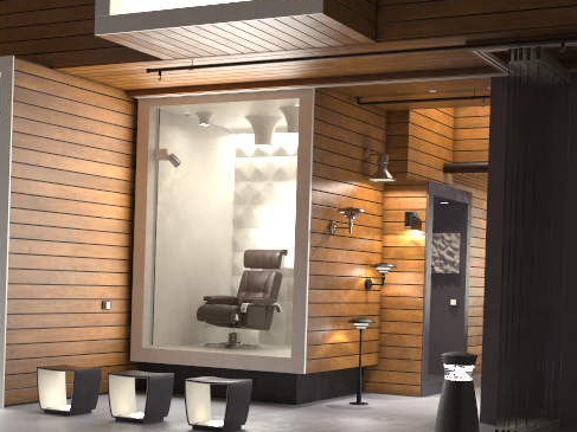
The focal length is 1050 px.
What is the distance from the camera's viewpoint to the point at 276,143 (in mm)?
11995

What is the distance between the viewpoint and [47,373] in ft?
29.6

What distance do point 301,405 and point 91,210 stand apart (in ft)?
9.11

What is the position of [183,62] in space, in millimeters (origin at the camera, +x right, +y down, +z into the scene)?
(-912, -1331, 9283)

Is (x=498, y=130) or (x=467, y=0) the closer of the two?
(x=467, y=0)

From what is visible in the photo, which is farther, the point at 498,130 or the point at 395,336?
the point at 395,336

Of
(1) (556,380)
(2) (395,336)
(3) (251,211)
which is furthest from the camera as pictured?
(3) (251,211)

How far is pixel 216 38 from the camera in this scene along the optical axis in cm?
834

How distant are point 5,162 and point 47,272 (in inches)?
42.9

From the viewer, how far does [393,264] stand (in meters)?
11.3

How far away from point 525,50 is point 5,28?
4894mm

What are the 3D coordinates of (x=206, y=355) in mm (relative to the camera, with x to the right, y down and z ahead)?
(-803, 1375, 10283)

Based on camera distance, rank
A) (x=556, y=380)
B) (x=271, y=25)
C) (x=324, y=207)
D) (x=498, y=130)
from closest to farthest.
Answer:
(x=271, y=25)
(x=556, y=380)
(x=498, y=130)
(x=324, y=207)

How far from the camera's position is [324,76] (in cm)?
965

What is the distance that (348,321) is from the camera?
10.2m

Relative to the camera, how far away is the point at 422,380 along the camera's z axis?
11.0 metres

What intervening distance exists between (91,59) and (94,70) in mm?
224

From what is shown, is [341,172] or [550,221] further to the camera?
[341,172]

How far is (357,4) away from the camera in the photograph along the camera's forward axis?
7.95 m

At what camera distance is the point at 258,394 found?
10191 mm

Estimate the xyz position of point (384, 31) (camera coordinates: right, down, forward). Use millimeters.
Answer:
(746, -1425, 8219)

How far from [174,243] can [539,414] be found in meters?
4.66

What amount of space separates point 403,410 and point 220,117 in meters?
3.74
